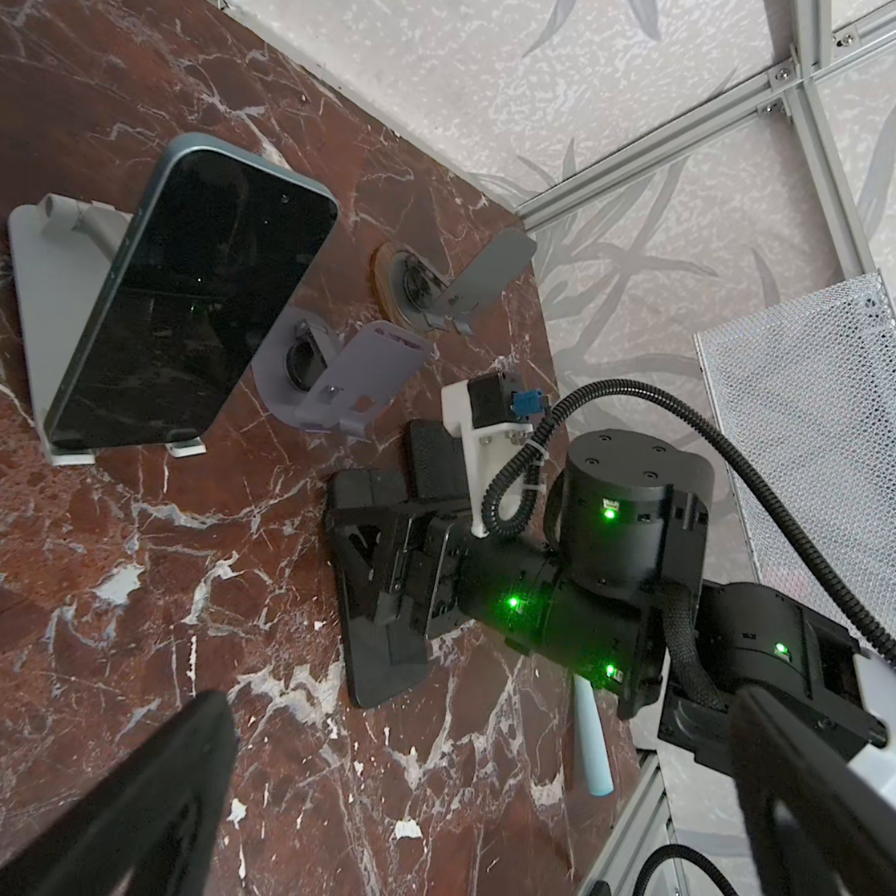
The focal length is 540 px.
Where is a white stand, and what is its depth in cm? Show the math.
Pixel: (45, 308)
Endpoints: (37, 432), (72, 198)
Span in the image = sqrt((72 - 37)**2 + (432 - 198)**2) = 237 px
Real span ~ 10.3 cm
Distance = focal length * real span / span in the image = 540 * 10.3 / 237 = 23.5 cm
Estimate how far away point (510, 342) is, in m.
0.66
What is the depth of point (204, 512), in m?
0.30
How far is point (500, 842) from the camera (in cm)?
43.0
